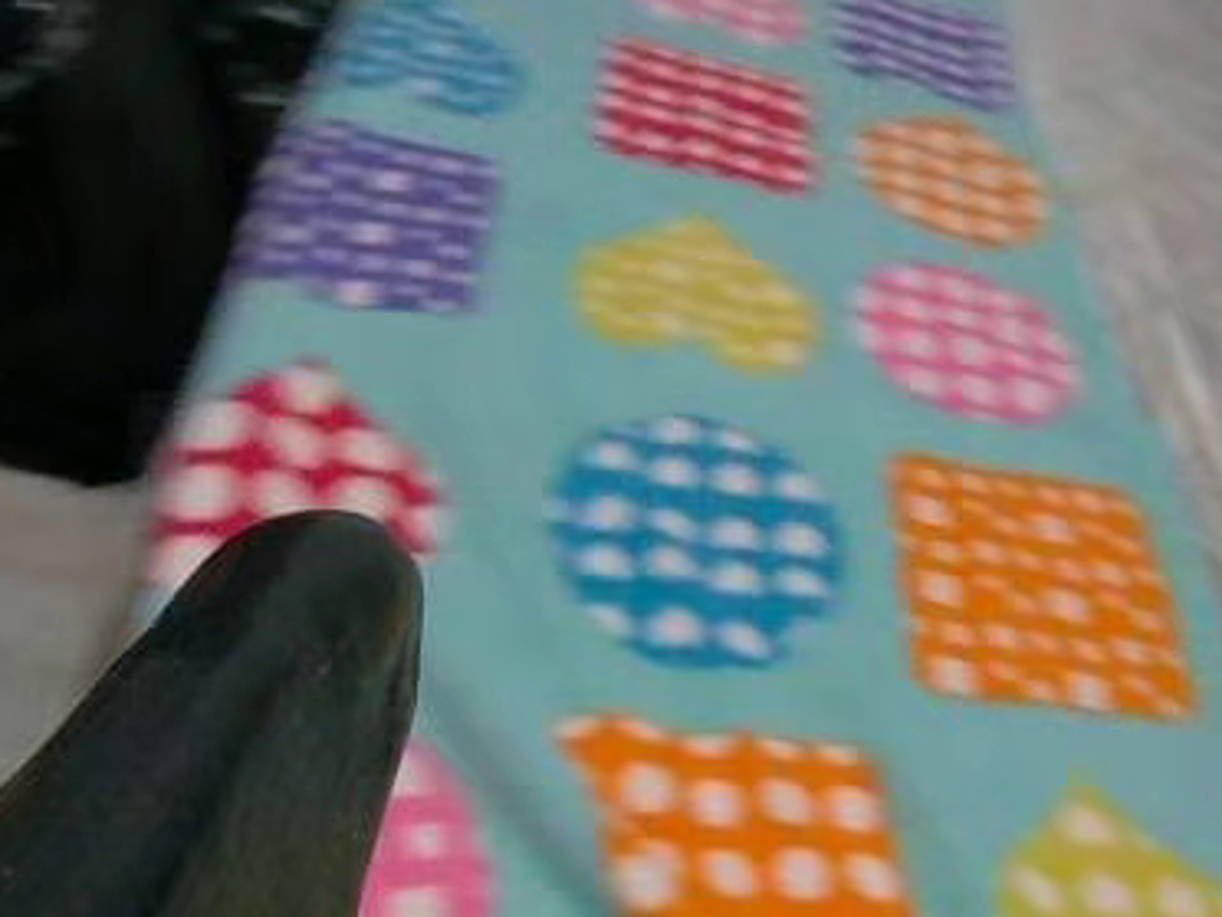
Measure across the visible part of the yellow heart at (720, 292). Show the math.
True size ≈ 12.3 cm
Opposite edges: (581, 262), (815, 313)
Size in the image = √((815 - 581)² + (313 - 262)²) = 239 px
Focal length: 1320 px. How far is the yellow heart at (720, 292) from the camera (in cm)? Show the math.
Depth = focal length × true size / size in the image = 1320 × 12.3 / 239 = 67.9 cm
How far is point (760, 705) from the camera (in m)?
0.51
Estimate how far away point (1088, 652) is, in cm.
57.9
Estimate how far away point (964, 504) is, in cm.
62.1
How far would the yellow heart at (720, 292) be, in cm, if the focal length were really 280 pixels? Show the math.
Depth = focal length × true size / size in the image = 280 × 12.3 / 239 = 14.4 cm
